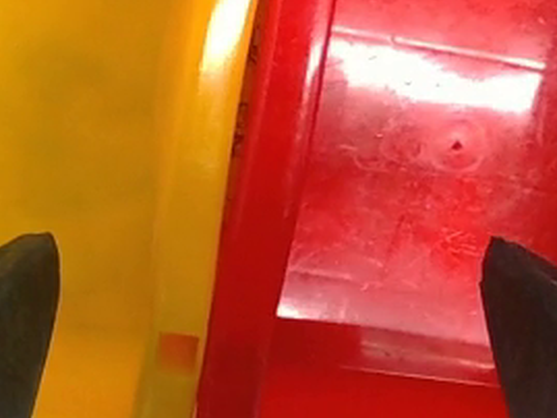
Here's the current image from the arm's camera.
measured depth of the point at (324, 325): 22 centimeters.
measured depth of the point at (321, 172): 21 centimeters.
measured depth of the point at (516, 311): 13 centimeters.
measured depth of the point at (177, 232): 13 centimeters.
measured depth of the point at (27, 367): 14 centimeters.
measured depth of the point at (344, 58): 20 centimeters.
